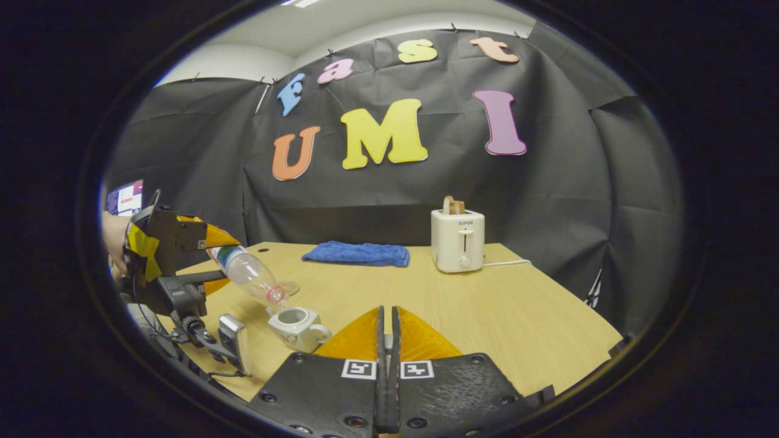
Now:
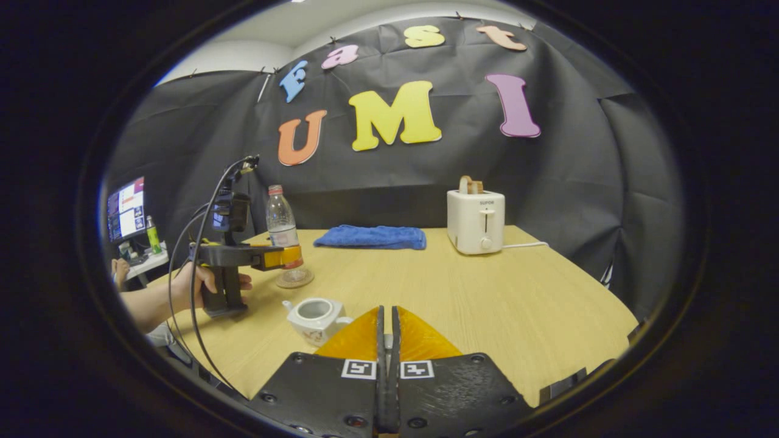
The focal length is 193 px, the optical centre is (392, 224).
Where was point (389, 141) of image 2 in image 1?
[378, 160]
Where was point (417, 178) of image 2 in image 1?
[403, 197]
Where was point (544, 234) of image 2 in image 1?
[529, 251]
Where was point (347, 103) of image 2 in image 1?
[339, 120]
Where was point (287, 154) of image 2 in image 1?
[281, 168]
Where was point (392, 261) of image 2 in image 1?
[374, 278]
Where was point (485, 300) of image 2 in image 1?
[457, 317]
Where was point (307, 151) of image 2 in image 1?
[299, 167]
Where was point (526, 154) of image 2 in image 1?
[511, 171]
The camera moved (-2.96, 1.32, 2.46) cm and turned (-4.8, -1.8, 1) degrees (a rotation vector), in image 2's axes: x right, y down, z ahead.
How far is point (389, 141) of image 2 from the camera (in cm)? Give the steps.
In image 1: (378, 160)
Lens distortion: too large to triangulate
Depth ≈ 67.5 cm
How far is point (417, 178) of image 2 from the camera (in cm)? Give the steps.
In image 1: (403, 197)
Lens distortion: too large to triangulate
Depth ≈ 66.7 cm
